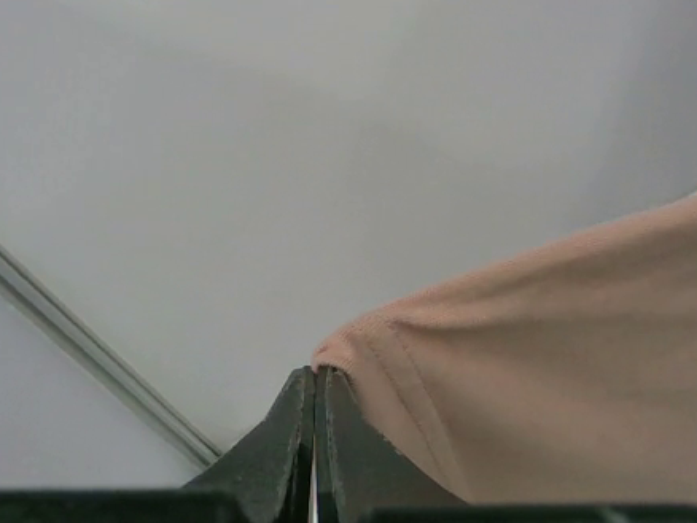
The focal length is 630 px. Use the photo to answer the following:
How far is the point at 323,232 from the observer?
0.775 m

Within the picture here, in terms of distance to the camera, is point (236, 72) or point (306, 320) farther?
point (306, 320)

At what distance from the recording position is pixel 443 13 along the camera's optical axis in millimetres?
668

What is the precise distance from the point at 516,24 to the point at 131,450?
2.194 ft

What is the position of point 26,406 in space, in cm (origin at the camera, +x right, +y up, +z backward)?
(-33.0, -14.8, -61.5)

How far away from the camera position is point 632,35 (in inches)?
29.00

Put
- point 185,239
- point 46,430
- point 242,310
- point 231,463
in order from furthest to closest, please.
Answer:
1. point 242,310
2. point 185,239
3. point 46,430
4. point 231,463

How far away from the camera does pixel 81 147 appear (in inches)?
25.39

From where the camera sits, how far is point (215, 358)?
0.838 metres

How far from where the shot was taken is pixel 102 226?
2.289 ft

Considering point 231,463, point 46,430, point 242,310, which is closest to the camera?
point 231,463

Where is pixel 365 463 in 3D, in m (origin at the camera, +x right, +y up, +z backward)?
(0.002, -0.028, -0.085)

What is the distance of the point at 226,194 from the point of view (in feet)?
2.346

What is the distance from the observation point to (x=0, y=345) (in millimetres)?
629

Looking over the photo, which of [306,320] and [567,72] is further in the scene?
[306,320]

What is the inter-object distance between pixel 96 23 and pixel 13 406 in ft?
1.251

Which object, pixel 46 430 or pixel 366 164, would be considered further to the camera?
pixel 366 164

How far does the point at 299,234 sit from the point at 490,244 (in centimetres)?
26.3

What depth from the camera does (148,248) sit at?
727mm

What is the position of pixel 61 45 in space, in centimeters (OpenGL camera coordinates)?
(-27.3, 20.5, -59.1)

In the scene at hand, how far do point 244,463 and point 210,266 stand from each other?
69.4 cm

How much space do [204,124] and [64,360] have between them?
32.6 cm

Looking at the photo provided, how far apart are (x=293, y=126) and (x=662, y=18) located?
437 millimetres
